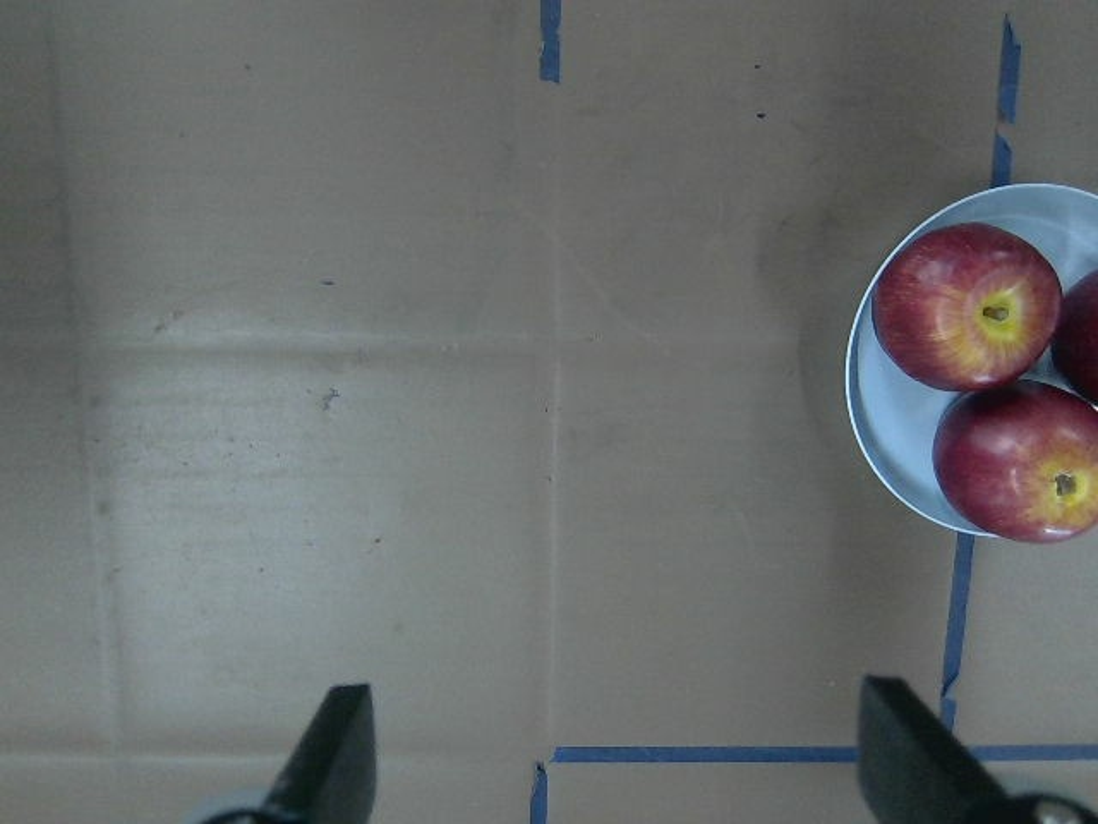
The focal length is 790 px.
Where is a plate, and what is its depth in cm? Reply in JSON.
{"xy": [894, 411], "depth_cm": 42.0}
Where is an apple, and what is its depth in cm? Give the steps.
Location: (966, 301)
Edges: (906, 246), (1029, 368)
Apparent size = sqrt((1029 - 906)**2 + (368 - 246)**2) = 173 px
Actual size ~ 7.8 cm
Depth = focal length * actual size / apparent size = 790 * 7.8 / 173 = 35.6 cm
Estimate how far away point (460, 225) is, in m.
0.41
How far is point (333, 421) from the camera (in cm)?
42.3
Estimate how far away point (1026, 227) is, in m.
0.41
